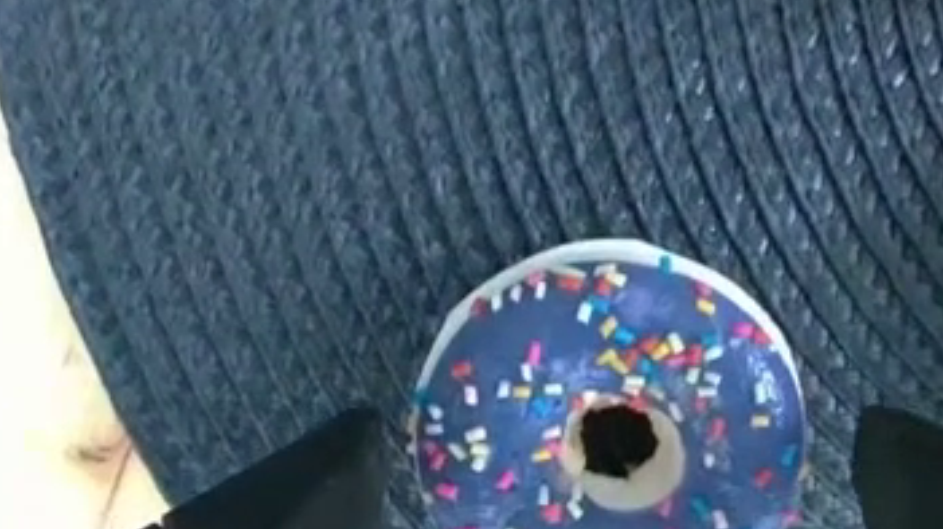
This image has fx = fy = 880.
If the end effector should aim straight at the blue donut at pixel <611, 433>, what in-plane move is needed (centimeters)?

left by 0.3; up by 0.0

Tell me how much farther the gripper must advance to line up with the blue donut at pixel <611, 433>. (in centimeters) Number only.

0.5

